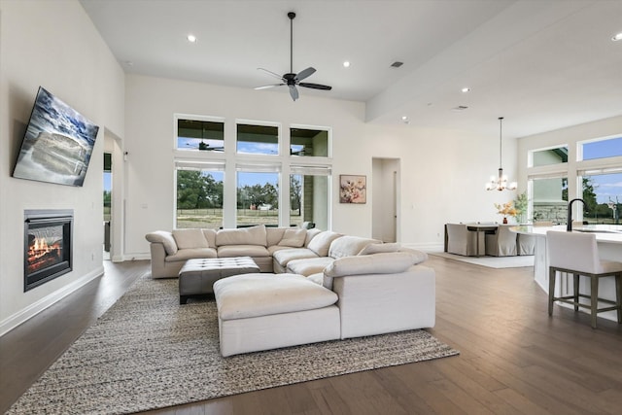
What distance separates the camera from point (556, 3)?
11.9 feet

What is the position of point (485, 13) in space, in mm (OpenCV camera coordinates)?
(2411, -2687, 4332)

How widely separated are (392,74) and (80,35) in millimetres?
5369

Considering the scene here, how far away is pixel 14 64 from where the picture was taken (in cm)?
296

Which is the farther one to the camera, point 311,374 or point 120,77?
point 120,77

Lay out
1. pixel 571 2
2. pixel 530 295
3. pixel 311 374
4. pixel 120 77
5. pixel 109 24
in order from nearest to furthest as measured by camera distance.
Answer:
1. pixel 311 374
2. pixel 571 2
3. pixel 530 295
4. pixel 109 24
5. pixel 120 77

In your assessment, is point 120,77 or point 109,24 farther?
point 120,77

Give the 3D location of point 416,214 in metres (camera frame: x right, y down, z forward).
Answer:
(2.95, 0.19, 8.78)

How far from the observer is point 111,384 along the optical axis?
6.41 ft

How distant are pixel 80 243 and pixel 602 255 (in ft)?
21.9

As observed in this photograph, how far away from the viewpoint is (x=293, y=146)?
25.8 feet

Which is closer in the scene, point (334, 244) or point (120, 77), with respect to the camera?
point (334, 244)

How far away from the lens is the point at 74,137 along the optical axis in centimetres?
392

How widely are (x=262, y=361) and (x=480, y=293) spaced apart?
324cm

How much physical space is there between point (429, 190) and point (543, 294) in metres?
5.08

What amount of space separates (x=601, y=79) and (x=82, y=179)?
8.28 meters

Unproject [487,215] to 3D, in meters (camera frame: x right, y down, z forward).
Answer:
(5.32, 0.23, 9.45)

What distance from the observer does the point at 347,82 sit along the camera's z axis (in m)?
6.92

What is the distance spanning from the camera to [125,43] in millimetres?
5336

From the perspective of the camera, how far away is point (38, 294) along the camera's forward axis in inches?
134

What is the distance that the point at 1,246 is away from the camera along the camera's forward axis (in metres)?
2.79

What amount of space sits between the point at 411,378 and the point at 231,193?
5982 mm

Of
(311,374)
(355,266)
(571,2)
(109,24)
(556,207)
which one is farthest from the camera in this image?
(556,207)
